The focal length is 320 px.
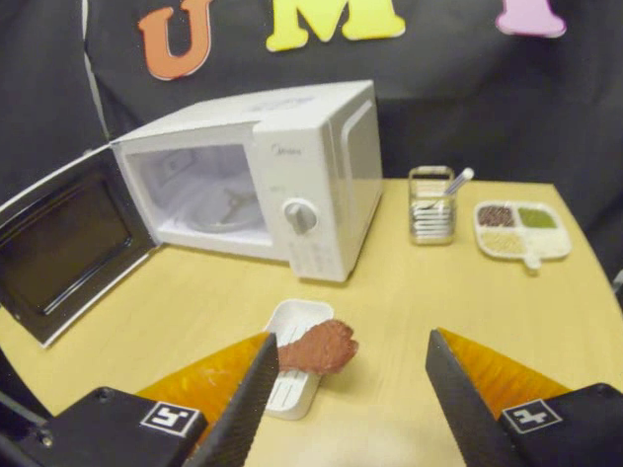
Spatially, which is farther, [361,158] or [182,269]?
[182,269]

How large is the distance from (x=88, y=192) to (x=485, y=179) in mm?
874

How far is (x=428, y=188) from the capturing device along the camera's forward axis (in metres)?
0.513

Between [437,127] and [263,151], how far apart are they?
1.670 ft

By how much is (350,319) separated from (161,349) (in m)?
0.271

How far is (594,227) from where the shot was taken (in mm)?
630

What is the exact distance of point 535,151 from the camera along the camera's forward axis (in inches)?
23.48

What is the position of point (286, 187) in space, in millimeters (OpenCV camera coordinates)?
(-29, -61, 363)

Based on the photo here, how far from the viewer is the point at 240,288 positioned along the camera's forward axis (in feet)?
1.558

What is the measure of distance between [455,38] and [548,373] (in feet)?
2.369

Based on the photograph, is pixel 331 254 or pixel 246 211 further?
pixel 246 211

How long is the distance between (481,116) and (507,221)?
315 millimetres

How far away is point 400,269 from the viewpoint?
0.454 metres

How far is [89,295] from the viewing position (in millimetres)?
470

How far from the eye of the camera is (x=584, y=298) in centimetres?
30.5

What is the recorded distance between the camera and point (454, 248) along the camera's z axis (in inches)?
18.45

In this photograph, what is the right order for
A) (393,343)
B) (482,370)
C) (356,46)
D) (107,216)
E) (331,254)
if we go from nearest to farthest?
(482,370), (393,343), (331,254), (107,216), (356,46)

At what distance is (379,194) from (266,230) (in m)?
0.241

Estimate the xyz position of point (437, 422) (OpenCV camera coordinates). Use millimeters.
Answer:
(117, 215, 241)

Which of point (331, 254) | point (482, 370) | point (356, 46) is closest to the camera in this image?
point (482, 370)

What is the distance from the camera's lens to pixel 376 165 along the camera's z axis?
56.2 cm

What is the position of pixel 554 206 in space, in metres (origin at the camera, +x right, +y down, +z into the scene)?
(0.495, -0.054, 0.504)

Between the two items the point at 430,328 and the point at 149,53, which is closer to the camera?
the point at 430,328
